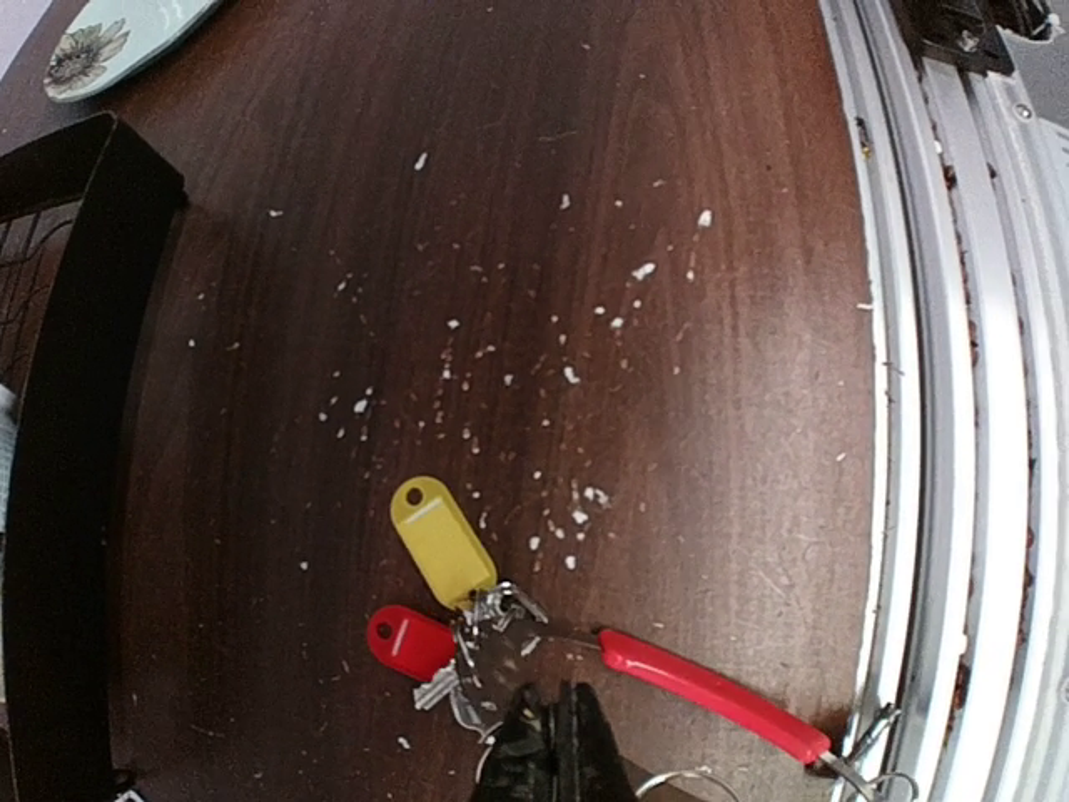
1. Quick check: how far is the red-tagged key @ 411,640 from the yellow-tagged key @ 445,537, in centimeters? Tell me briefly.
The estimated distance from the yellow-tagged key @ 445,537 to the red-tagged key @ 411,640 is 3.6 cm.
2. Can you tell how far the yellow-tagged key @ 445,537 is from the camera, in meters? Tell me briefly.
Measured from the camera, the yellow-tagged key @ 445,537 is 0.176 m away.
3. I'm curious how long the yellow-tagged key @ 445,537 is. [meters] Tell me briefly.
From one end to the other, the yellow-tagged key @ 445,537 is roughly 0.043 m.
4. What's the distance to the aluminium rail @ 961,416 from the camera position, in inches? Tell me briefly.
The aluminium rail @ 961,416 lies at roughly 6.8 in from the camera.
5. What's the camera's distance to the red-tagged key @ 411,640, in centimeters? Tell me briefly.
Relative to the camera, the red-tagged key @ 411,640 sits at a depth of 16.9 cm.
